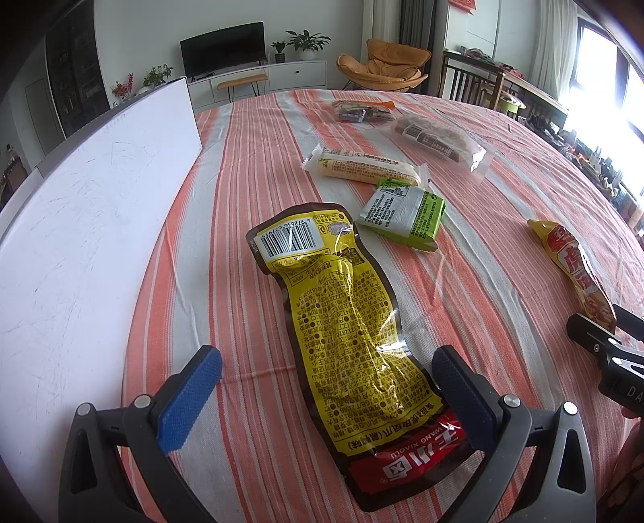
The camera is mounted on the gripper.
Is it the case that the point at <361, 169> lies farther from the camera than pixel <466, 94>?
no
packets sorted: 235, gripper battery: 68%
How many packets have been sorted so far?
235 packets
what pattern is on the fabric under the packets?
Stripes, pinkish-red and grey-white
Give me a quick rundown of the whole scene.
Several packaged items are spread over a bed or table covered in striped fabric, with dark gripper parts reaching in from the bottom and right. A white panel stands along the left side. Behind it all is a living area with a TV, a low white cabinet, plants and a tan armchair by bright windows.
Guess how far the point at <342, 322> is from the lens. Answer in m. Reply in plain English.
The depth is 0.107 m.
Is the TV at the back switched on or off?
Looks off, the screen is dark
